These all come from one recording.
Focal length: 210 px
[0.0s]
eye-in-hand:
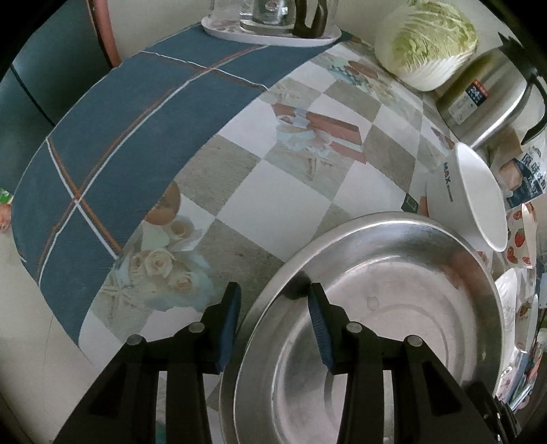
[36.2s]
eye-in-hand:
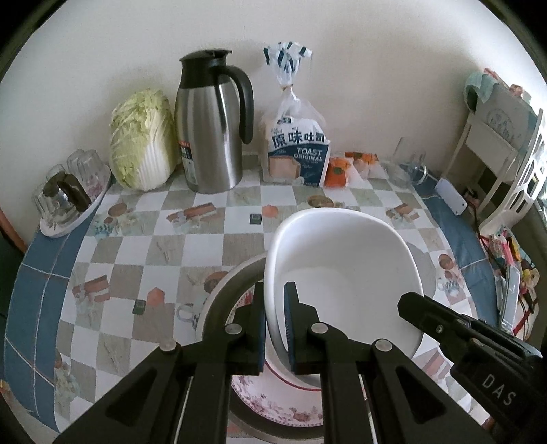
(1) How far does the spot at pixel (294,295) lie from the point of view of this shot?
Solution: 10.1 cm
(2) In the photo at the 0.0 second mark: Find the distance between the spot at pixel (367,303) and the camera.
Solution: 13.0 cm
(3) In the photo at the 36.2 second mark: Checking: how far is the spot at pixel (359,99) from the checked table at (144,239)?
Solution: 56.7 cm
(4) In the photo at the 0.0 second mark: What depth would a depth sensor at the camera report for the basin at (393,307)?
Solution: 12.9 cm
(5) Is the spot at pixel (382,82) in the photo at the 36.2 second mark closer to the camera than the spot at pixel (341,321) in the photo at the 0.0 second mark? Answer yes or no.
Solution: no
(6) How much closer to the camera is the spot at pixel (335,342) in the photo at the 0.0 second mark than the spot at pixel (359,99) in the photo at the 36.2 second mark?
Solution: 33.8 cm
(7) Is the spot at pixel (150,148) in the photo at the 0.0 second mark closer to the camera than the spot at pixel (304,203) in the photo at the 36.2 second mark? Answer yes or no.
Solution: yes
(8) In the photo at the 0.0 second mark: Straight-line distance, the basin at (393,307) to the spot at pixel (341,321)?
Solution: 7.8 cm
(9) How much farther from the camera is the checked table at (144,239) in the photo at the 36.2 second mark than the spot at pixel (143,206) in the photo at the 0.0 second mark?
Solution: 18.1 cm
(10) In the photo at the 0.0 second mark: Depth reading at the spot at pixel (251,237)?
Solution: 14.6 cm
